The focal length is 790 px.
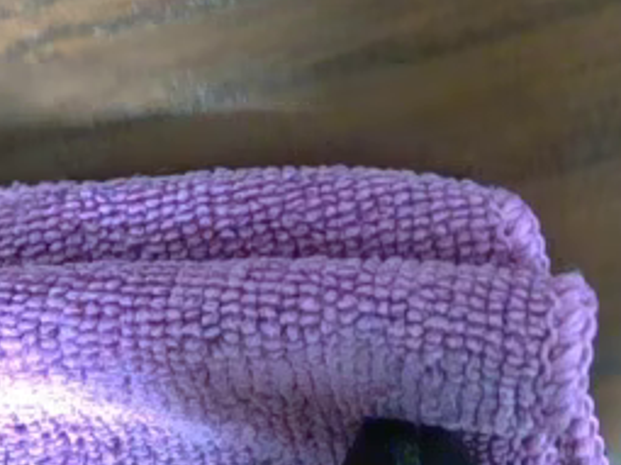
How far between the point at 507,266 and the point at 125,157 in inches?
1.93

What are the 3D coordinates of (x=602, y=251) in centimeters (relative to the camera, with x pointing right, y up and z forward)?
(3.4, -0.2, 9.0)

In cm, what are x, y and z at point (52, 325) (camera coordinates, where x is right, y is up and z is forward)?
(-2.9, -1.0, 9.5)

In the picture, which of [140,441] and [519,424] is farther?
[140,441]

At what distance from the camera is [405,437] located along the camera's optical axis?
0.282 feet

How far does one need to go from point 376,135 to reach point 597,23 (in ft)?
0.093

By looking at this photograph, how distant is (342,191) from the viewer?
0.091 m

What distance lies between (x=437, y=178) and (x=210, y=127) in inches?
1.13

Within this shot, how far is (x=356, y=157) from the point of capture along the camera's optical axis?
0.310 ft

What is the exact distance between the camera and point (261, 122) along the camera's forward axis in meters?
0.096

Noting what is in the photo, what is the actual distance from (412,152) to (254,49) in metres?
0.022

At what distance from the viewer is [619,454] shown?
0.095m

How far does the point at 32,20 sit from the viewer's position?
0.329ft

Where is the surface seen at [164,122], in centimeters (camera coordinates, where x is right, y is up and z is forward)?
(-1.8, 1.4, 9.9)

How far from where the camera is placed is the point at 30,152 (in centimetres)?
10.4

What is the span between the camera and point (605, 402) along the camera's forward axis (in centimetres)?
9.4

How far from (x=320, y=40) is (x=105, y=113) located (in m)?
0.029

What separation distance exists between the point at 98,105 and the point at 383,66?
0.036 meters

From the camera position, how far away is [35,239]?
0.101m

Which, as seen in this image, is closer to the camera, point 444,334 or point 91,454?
point 444,334
